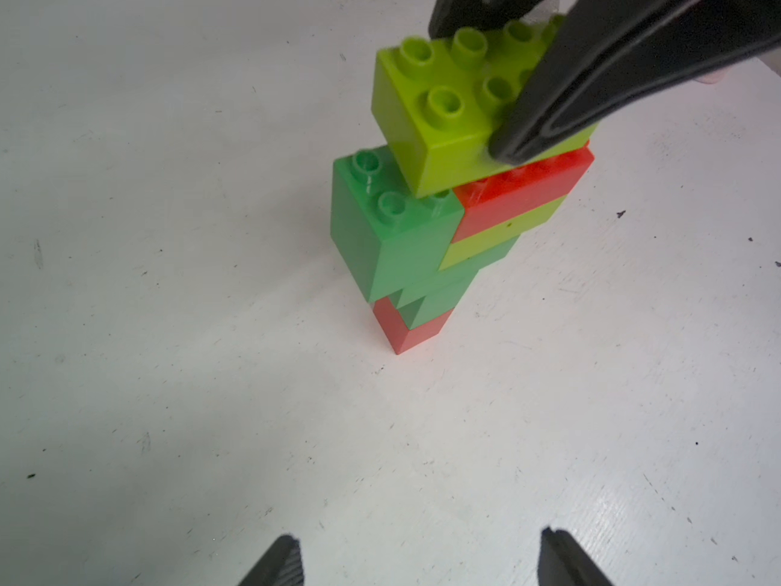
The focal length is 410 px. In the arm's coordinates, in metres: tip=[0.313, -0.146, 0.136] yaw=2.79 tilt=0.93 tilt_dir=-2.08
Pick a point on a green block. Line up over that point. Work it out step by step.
Green block: at (447, 84)
Spot straight below the gripper: (377, 539)
Gap right in the image ≈ -0.003 m
Gap up in the image ≈ 0.103 m
Image right, in the arm's axes = (cos(yaw), sin(yaw)) = (cos(2.79), sin(2.79)) = (-0.939, 0.344)
Image up, in the arm's axes = (-sin(yaw), cos(yaw)) = (-0.344, -0.939)
Move = gap right × image right + gap up × image up = -0.003 × (-0.939, 0.344) + 0.103 × (-0.344, -0.939) = (-0.033, -0.098) m
New position = tip + move = (0.313, -0.146) + (-0.033, -0.098) = (0.280, -0.244) m
Distance to move = √((-0.033)² + (-0.098)²) = 0.103 m
Lined up before moving (within 0.02 m)? 0.103 ≥ 0.02, so no
